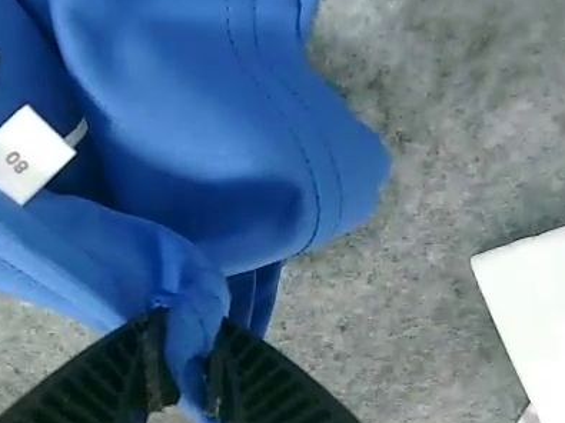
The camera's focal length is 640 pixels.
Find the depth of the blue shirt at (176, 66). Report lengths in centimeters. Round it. 15 centimeters.
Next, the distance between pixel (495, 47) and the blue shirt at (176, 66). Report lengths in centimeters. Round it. 8 centimeters.
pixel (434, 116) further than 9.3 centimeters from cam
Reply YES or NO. YES.
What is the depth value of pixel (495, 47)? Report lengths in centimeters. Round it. 16 centimeters.
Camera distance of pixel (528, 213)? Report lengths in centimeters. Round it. 19 centimeters.
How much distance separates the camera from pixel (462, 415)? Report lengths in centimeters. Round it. 23 centimeters.
